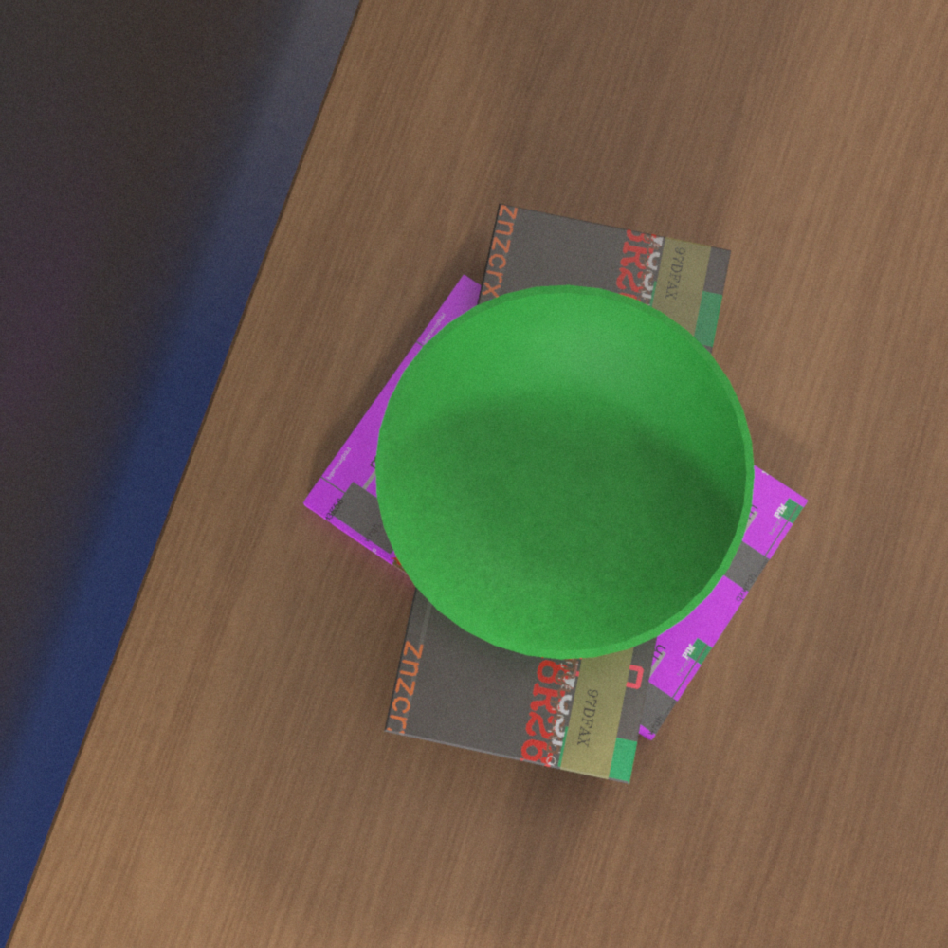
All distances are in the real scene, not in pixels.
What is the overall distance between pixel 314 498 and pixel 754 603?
0.625ft

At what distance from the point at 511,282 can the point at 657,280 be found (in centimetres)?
5.8

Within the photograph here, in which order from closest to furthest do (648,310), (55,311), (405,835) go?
(55,311), (648,310), (405,835)

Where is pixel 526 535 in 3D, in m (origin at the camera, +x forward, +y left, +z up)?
(0.604, -0.020, -0.023)

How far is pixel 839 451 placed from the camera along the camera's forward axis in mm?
673

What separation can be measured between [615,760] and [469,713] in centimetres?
5.8

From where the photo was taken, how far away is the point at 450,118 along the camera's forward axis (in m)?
0.70

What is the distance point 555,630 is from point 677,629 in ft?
0.30

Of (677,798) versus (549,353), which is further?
(677,798)

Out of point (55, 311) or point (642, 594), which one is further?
point (642, 594)

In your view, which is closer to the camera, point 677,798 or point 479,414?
point 479,414

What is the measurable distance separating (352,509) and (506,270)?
0.395 ft

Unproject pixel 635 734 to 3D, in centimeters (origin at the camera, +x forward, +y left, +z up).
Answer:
(59.5, -6.1, -9.9)

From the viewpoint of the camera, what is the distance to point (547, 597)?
59.4 cm

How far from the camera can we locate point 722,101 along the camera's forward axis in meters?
0.70

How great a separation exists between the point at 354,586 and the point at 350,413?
74mm

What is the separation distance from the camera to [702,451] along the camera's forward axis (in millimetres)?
594

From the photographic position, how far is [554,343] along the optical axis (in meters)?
0.60

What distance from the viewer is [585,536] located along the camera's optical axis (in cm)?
60.4

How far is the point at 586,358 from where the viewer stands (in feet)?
1.99

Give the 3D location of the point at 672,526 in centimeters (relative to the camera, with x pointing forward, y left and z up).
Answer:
(59.8, -7.6, -2.0)

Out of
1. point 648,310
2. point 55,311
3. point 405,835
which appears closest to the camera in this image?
point 55,311

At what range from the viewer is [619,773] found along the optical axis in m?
0.59
